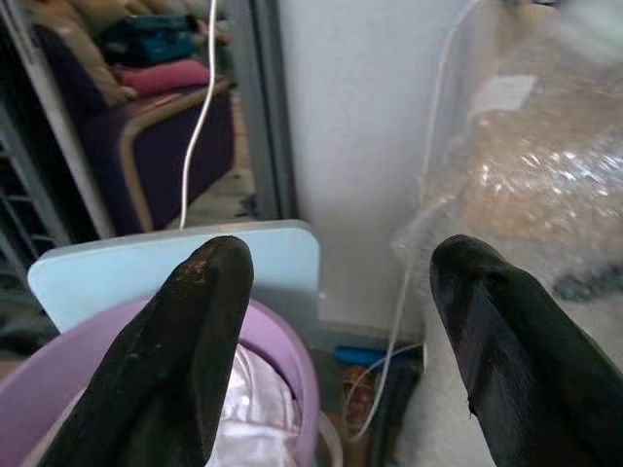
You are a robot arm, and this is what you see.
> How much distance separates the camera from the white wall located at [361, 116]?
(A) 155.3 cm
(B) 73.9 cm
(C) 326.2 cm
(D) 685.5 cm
B
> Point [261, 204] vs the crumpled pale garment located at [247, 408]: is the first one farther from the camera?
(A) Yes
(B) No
A
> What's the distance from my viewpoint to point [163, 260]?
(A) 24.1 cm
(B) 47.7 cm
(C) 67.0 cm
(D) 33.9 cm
B
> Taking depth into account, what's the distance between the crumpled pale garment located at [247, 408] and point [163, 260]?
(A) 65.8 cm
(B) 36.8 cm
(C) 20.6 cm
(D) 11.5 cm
C
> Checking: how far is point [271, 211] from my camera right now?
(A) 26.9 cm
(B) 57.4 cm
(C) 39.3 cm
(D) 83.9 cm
D
